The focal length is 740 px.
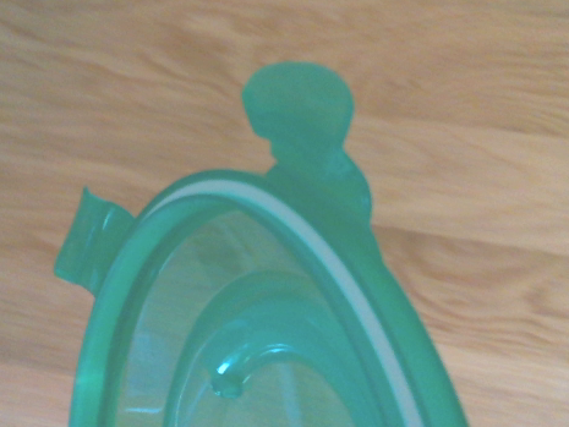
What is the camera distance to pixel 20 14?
35.4 cm

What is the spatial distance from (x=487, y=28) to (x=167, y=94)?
5.79 inches

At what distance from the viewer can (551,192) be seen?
32.9 centimetres

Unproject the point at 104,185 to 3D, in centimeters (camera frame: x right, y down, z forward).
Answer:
(-8.8, -1.4, 36.0)

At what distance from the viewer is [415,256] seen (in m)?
0.343

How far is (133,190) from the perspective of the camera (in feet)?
1.176

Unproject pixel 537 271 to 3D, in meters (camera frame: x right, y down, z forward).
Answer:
(0.112, 0.025, 0.336)

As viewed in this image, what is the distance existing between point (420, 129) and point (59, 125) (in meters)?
0.173

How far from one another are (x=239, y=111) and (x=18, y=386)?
0.184m

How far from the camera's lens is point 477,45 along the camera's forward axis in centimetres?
32.4

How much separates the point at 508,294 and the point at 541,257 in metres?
0.022

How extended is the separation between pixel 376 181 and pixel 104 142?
0.432ft

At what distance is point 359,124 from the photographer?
0.338 meters

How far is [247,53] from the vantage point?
341mm

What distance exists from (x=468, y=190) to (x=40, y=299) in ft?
0.709

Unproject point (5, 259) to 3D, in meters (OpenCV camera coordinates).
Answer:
(-0.142, 0.024, 0.375)

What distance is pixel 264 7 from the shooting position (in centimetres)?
33.7

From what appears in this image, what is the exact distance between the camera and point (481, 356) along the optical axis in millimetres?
350
